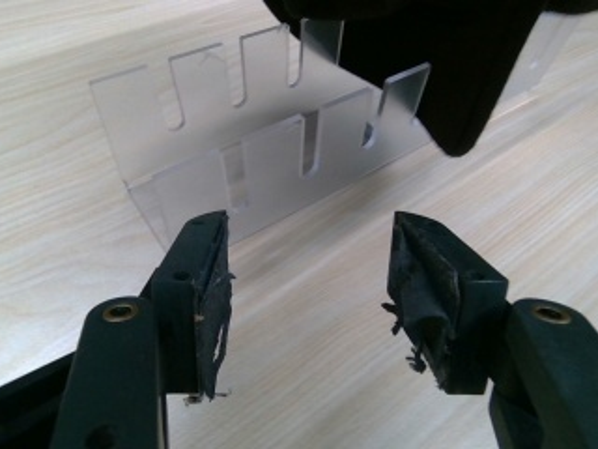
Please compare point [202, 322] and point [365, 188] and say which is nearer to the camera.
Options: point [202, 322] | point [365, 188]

point [202, 322]

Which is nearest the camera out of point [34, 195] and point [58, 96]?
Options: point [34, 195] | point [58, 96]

point [34, 195]

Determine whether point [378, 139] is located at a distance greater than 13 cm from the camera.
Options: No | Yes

Yes

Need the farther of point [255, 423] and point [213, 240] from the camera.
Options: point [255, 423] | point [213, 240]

point [255, 423]

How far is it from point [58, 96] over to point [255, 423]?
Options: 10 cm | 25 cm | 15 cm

25 cm

